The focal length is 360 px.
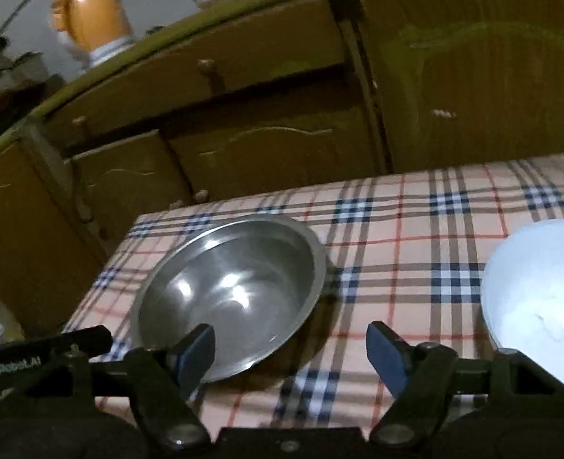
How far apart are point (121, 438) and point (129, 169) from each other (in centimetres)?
73.4

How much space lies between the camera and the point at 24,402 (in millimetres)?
54

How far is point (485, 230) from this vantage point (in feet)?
0.921

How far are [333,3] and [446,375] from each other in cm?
45.6

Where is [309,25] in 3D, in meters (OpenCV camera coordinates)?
(0.033, -0.261, 0.407)

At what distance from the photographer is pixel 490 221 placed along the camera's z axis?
28.6cm

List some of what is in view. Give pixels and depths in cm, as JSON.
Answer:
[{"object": "orange jug", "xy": [93, 18], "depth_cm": 62.3}, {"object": "plaid tablecloth", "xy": [409, 253], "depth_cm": 29.2}, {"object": "steel bowl", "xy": [235, 291], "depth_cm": 31.4}]

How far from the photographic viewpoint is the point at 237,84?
19.46 inches

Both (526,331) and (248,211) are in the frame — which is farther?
(248,211)

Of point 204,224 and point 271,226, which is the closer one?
point 271,226

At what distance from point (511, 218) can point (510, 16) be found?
26.7 centimetres

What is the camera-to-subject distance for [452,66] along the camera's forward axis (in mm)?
393

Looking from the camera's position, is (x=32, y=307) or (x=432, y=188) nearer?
(x=432, y=188)

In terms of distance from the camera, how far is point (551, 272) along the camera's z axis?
18.1cm

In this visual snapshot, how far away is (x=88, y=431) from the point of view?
4.9 centimetres

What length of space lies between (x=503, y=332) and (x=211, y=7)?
53.3cm

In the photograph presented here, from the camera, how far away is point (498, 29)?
33.5cm

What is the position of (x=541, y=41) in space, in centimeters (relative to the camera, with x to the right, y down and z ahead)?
(32.3, -24.2, 31.8)
